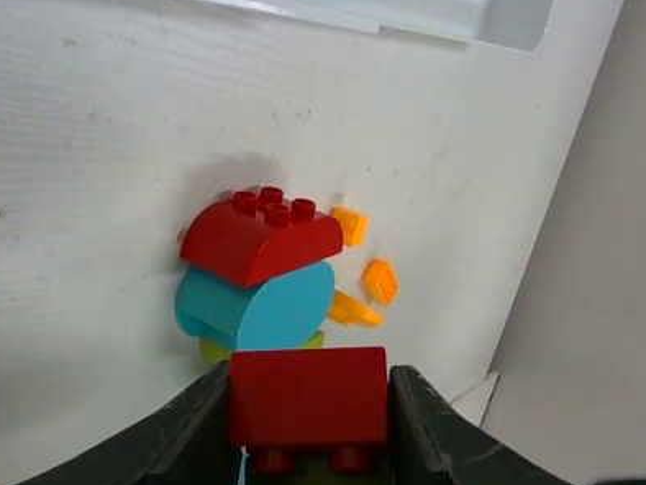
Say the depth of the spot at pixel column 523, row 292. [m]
0.771
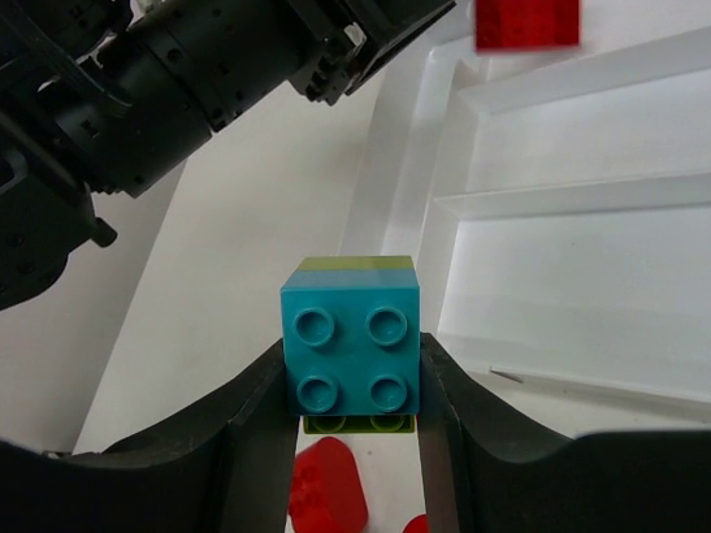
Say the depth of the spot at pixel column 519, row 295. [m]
0.298
